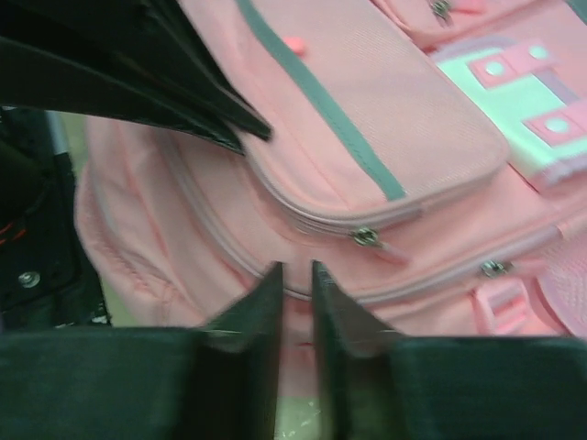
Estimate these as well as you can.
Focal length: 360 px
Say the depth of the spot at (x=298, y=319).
176 millimeters.
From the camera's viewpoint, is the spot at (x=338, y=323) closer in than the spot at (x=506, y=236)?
Yes.
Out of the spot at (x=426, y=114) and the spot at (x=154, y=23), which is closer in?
The spot at (x=154, y=23).
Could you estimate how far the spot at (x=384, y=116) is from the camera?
191 millimeters.
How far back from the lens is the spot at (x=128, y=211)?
204 millimeters.
